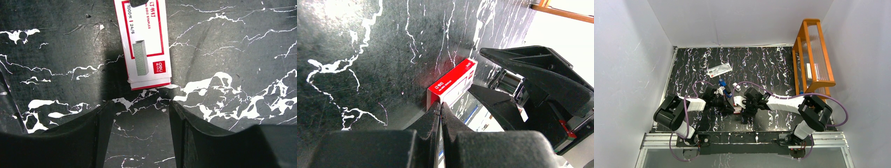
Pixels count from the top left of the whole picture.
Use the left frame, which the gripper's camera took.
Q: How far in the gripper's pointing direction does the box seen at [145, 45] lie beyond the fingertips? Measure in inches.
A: About 0.8 in.
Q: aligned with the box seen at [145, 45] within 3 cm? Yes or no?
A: no
